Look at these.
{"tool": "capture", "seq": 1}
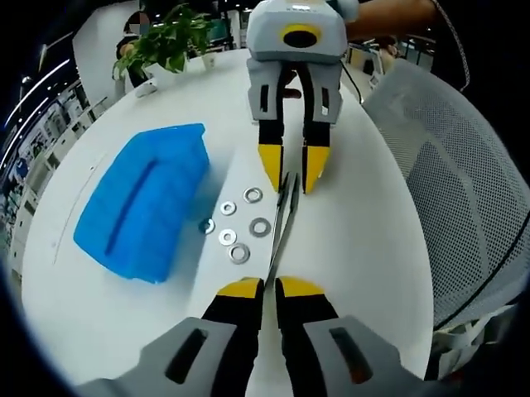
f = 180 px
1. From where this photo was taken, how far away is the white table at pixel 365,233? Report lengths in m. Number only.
0.145
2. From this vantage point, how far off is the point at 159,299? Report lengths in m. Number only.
0.113
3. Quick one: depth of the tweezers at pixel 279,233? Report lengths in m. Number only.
0.151
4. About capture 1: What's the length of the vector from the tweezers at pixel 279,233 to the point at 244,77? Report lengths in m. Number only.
0.509
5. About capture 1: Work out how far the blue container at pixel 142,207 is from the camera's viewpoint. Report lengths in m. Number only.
0.169
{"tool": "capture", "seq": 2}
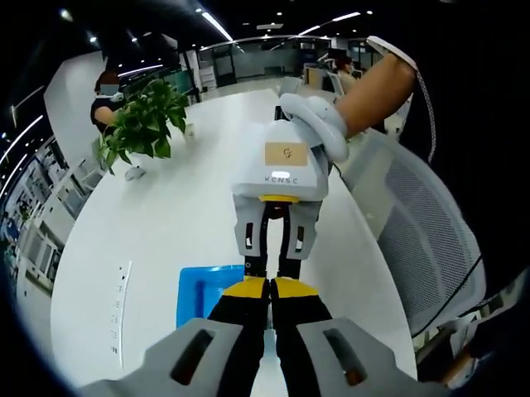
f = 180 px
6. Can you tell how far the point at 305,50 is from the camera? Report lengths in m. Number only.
4.246
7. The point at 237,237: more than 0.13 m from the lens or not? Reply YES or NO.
YES.
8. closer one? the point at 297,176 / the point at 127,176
point at 297,176
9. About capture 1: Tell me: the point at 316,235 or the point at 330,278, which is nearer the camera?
point at 330,278
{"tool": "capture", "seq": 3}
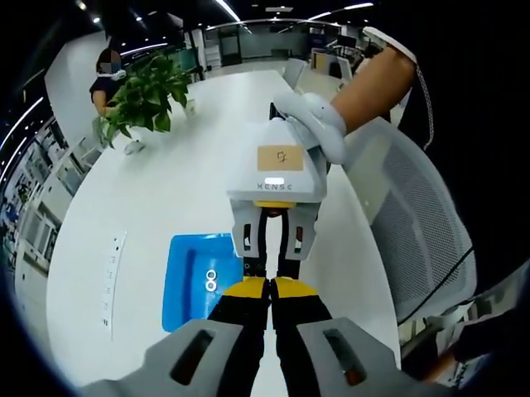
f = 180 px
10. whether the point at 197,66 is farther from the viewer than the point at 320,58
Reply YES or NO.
NO.
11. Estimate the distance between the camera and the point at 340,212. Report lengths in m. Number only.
0.338
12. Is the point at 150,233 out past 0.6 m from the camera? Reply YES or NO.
NO.
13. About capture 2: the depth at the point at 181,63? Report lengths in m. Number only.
3.538
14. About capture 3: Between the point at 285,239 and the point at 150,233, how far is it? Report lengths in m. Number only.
0.334
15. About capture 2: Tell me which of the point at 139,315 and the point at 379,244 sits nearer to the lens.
point at 139,315
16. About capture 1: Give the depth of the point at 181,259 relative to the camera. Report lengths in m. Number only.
0.137
